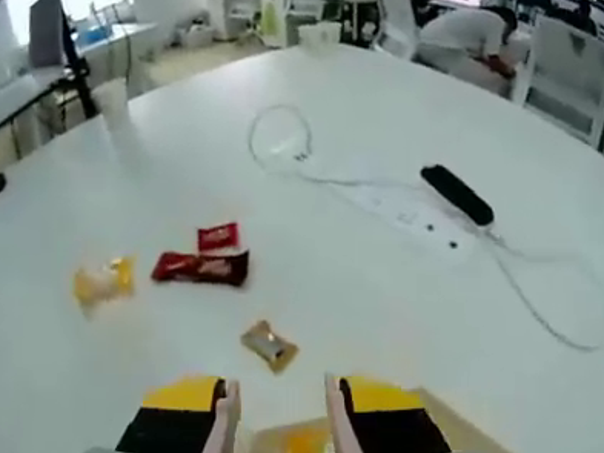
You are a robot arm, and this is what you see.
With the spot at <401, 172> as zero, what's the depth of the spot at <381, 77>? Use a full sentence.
The extra depth of the spot at <381, 77> over the spot at <401, 172> is 283mm.

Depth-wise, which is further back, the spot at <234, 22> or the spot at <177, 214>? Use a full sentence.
Between the spot at <234, 22> and the spot at <177, 214>, the object deeper in the scene is the spot at <234, 22>.

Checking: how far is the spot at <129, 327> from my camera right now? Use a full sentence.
Looking through the camera, the spot at <129, 327> is about 258mm away.

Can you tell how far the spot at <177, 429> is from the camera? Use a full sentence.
The distance from the camera to the spot at <177, 429> is 64mm.

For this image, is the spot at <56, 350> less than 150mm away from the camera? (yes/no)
no

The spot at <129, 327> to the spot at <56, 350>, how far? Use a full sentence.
The distance from the spot at <129, 327> to the spot at <56, 350> is 87mm.

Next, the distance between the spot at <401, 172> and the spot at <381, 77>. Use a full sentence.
The estimated distance from the spot at <381, 77> to the spot at <401, 172> is 404mm.

